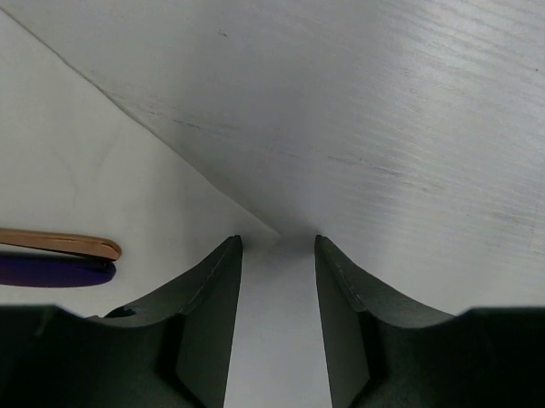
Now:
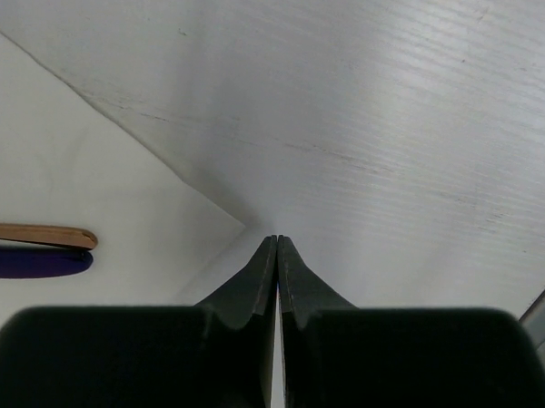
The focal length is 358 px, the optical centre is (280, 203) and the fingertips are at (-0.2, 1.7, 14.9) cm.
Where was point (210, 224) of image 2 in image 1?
[243, 234]
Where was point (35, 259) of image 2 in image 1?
[55, 268]
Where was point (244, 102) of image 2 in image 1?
[286, 110]
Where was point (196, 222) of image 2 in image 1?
[229, 232]
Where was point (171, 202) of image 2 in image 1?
[202, 212]
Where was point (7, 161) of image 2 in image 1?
[29, 166]
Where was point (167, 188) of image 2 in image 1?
[200, 196]
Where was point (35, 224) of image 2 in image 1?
[56, 232]
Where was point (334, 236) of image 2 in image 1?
[377, 254]
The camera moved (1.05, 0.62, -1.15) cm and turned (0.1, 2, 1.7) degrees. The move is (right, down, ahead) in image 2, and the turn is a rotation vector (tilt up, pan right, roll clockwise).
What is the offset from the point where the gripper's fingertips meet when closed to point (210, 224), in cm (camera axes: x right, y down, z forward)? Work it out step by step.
In image 1: (243, 234)
Lens distortion: small
Corrected for the turn = (243, 234) rotated by (-0.1, -2, -1.7) degrees = (231, 236)
Parallax in x = 231 - 210 = 21 px
Pixels from centre = 231 - 280 = -49 px
Depth = (focal length · move right - pixels from centre · move ahead) / parallax = (358 · 1.05 - (-49) · (-1.15)) / 21 = (375.9 - 56.35) / 21 = 319.55 / 21 = 15.2 cm
Right of the camera = (x - centre x) · depth / focal length = (210 - 280) · 15.2 / 358 = -3.0 cm
Down from the camera = (y - centre y) · depth / focal length = (224 - 203) · 15.2 / 358 = 0.9 cm
From the fingertips = (right, down, depth) - fingertips = (-3.0, 0.9, 15.2) - (-0.2, 1.7, 14.9) = (-2.8, -0.8, 0.3) cm
Would the fingertips close on that exact spot? maybe
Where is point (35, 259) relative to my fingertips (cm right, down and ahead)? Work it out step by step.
In image 1: (55, 268)
Lens distortion: small
Corrected for the turn = (55, 268) rotated by (-0.1, -2, -1.7) degrees = (39, 277)
Parallax in y = 277 - 259 = 18 px
Pixels from centre = 277 - 203 = 74 px
Depth = (focal length · move down - pixels from centre · move ahead) / parallax = (358 · 0.62 - 74 · (-1.15)) / 18 = (221.96 - (-85.1)) / 18 = 307.06 / 18 = 17.1 cm
Right of the camera ≈ -11.9 cm
Down from the camera ≈ 2.7 cm
From the fingertips = (right, down, depth) - fingertips = (-11.9, 2.7, 17.1) - (-0.2, 1.7, 14.9) = (-11.7, 1.0, 2.2) cm
Would the fingertips close on that exact spot? no
